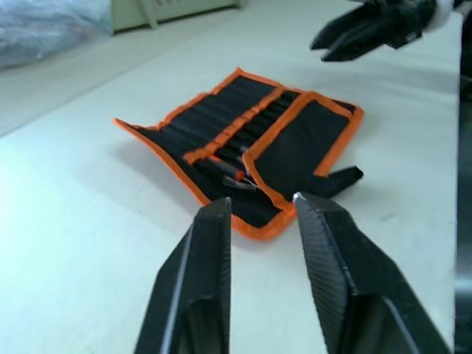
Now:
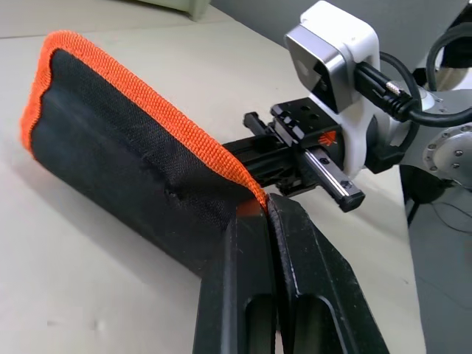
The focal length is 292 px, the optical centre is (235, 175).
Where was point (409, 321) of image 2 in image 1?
[440, 160]
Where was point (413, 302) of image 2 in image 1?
[448, 150]
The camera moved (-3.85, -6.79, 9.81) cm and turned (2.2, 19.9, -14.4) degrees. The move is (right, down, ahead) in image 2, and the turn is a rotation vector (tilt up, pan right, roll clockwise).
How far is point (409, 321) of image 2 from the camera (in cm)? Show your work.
Match in image 1: (440, 160)
Lens distortion: small
With the camera's turn undone = (440, 160) rotated by (-2.2, -19.9, 14.4) degrees = (312, 205)
Shift in y = 205 − 321 = -116 px
Pixels from centre = 205 − 175 = 30 px
Depth = (focal length × move down − pixels from centre × move ahead) ÷ shift = (292 × (-6.79) − 30 × 9.81) ÷ (-116) = (-1982.68 − 294.3) ÷ (-116) = -2276.98 ÷ (-116) = 19.6 cm
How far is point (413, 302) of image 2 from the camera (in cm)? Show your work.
Match in image 1: (448, 150)
Lens distortion: small
With the camera's turn undone = (448, 150) rotated by (-2.2, -19.9, 14.4) degrees = (319, 198)
Shift in y = 198 − 302 = -104 px
Pixels from centre = 198 − 175 = 23 px
Depth = (focal length × move down − pixels from centre × move ahead) ÷ shift = (292 × (-6.79) − 23 × 9.81) ÷ (-104) = (-1982.68 − 225.63) ÷ (-104) = -2208.31 ÷ (-104) = 21.2 cm
